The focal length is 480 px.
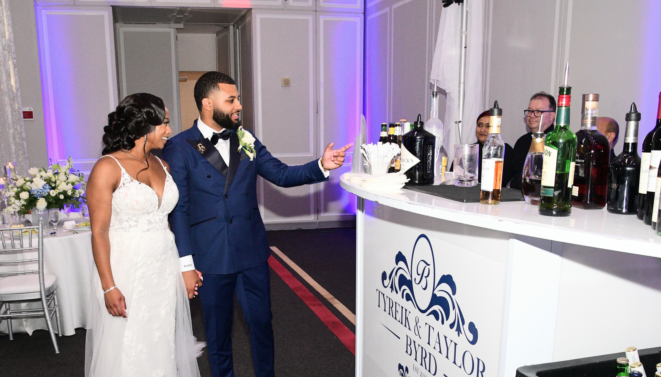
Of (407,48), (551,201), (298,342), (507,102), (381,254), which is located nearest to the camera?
(551,201)

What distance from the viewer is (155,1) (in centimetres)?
651

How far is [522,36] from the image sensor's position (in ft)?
13.2

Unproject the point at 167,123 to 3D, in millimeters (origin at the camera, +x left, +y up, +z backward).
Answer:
(845, 340, -2477)

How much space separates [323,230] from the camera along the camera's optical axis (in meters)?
7.23

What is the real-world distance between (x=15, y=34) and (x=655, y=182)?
7219 millimetres

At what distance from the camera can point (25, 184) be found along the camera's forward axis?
3.80 meters

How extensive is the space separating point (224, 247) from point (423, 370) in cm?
117

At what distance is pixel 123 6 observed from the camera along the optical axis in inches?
255

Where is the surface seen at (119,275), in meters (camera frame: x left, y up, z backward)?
(0.97, -0.40, -2.19)

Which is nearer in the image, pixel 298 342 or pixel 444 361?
pixel 444 361

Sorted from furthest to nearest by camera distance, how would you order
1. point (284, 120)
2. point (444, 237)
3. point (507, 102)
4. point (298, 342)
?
point (284, 120) > point (507, 102) > point (298, 342) > point (444, 237)

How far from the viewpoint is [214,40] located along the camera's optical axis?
886 cm

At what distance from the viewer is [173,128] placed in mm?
8312

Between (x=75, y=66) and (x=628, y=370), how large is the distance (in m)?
7.03

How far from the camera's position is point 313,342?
3568 mm

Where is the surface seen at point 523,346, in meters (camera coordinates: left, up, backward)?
(-0.55, -0.45, -1.37)

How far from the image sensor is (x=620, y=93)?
10.6ft

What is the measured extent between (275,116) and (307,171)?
4554mm

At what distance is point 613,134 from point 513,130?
4.00 feet

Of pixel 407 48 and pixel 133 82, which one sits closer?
pixel 407 48

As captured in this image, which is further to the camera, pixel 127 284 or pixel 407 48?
pixel 407 48

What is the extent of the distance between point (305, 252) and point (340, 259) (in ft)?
1.82
